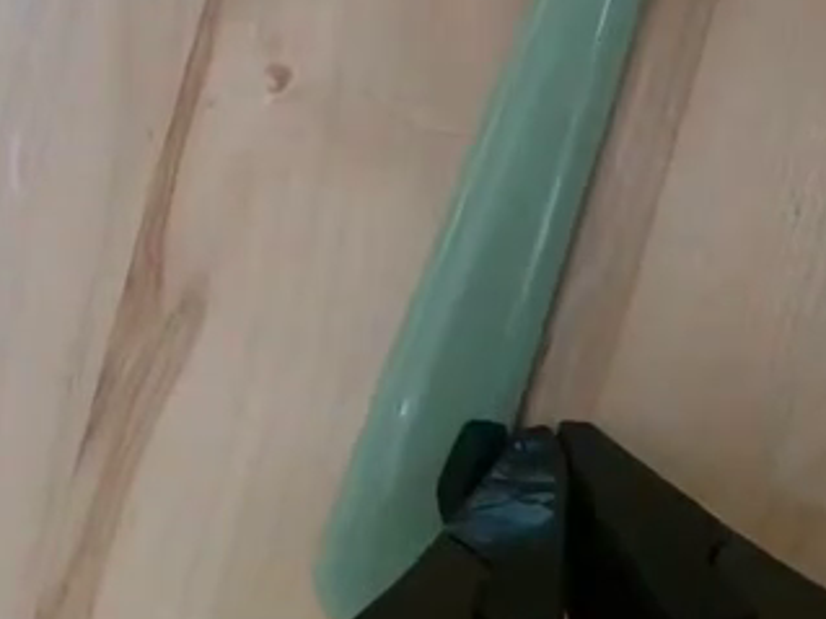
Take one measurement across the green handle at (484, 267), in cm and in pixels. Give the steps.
Real size ≈ 1.5 cm
Endpoints: (436, 250), (553, 293)
Apparent size = √((553 − 436)² + (293 − 250)²) = 125 px
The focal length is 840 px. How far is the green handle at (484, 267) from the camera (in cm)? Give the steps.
Depth = focal length × real size ÷ apparent size = 840 × 1.5 ÷ 125 = 10.1 cm
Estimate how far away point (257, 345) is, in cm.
11.0
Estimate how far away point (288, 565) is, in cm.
10.7
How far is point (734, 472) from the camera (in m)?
0.096
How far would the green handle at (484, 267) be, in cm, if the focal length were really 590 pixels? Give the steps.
Depth = focal length × real size ÷ apparent size = 590 × 1.5 ÷ 125 = 7.1 cm
